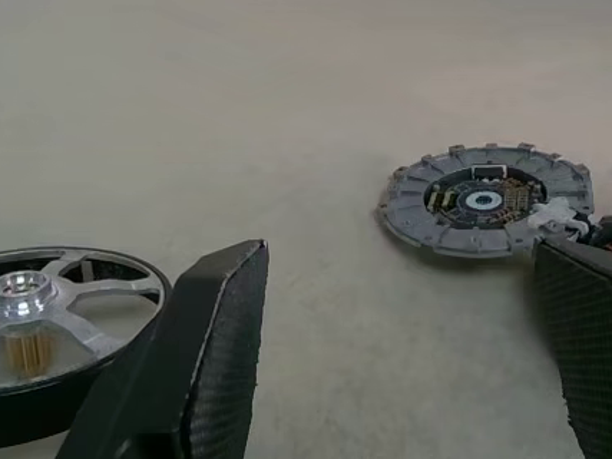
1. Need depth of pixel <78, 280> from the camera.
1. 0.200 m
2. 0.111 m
1
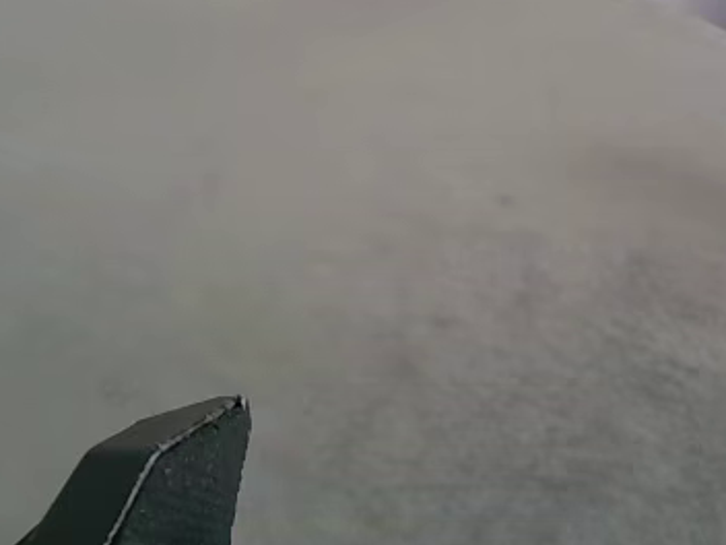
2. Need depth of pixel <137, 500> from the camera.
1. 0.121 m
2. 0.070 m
2
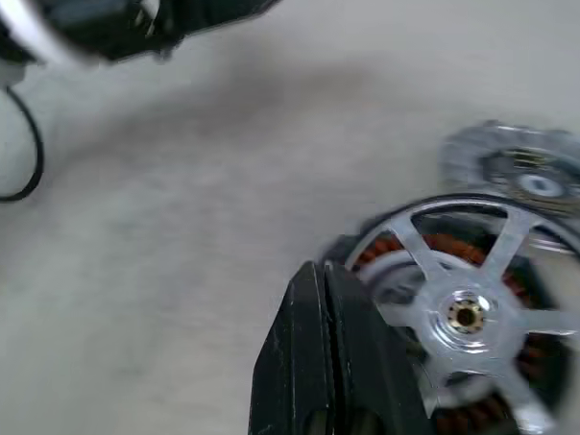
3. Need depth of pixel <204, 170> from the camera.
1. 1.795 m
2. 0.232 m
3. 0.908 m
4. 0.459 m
2
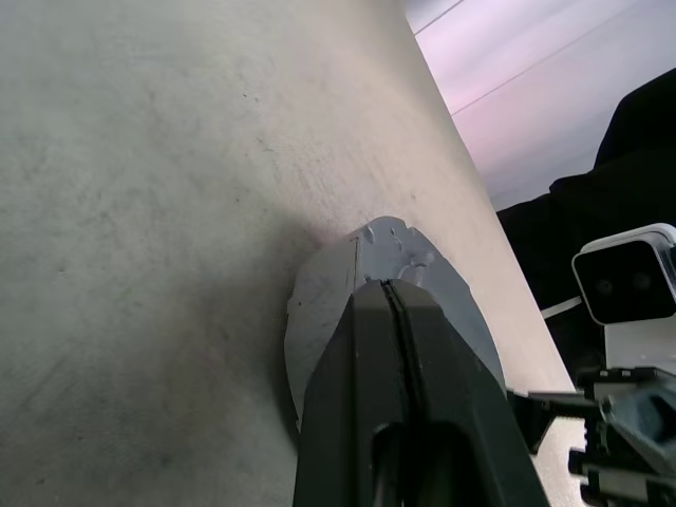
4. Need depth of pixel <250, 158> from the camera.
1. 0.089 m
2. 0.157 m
2
